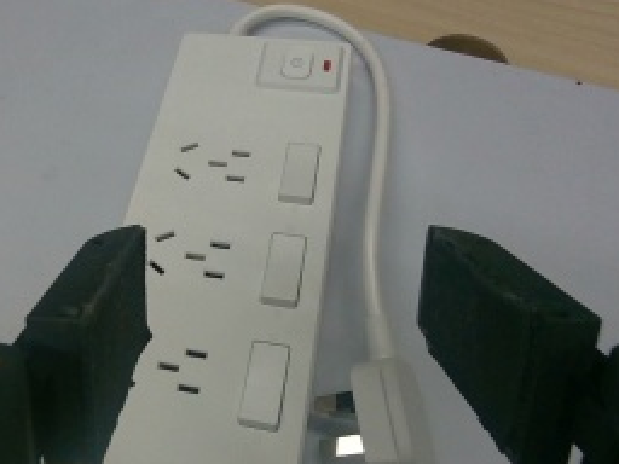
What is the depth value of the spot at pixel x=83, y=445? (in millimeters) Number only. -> 69
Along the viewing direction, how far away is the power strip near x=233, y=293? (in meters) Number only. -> 0.198
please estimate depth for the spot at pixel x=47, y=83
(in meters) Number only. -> 0.273
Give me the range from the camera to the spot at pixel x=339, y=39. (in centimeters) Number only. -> 28.4
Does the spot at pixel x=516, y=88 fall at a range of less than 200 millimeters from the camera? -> Nope
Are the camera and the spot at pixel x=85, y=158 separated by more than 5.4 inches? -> Yep
